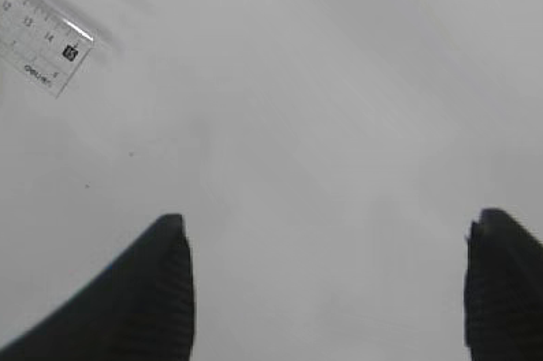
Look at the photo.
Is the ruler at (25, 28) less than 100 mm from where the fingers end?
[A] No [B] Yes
A
